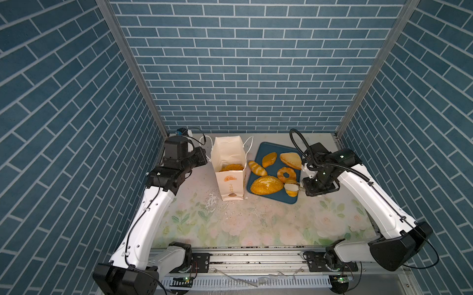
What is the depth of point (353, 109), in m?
1.12
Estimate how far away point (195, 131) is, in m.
1.28
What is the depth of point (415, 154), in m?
0.71
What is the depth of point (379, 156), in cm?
90.5
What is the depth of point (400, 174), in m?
0.77
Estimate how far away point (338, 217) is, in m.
0.88
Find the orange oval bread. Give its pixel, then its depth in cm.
(269, 159), 104.5 cm
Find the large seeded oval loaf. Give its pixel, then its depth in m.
(263, 185), 0.930 m
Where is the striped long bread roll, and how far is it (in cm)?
(256, 168), 101.8 cm
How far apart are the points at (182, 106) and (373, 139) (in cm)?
109.1
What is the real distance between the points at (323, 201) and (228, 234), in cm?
51.1
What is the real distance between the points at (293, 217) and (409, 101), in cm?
69.5
